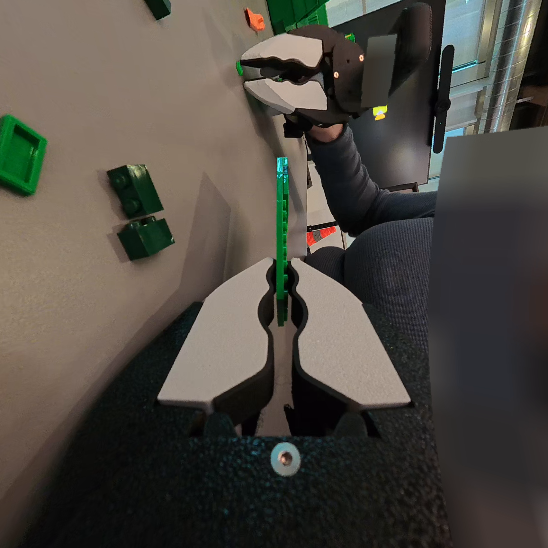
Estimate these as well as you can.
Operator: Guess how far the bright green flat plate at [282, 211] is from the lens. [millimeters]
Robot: 136 mm
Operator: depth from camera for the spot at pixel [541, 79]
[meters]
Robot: 2.966 m
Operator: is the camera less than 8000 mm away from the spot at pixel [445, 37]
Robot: Yes
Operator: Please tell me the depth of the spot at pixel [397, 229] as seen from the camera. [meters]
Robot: 0.359 m
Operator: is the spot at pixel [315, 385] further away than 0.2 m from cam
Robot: No
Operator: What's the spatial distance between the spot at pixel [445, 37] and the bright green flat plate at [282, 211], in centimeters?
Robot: 480.0 cm
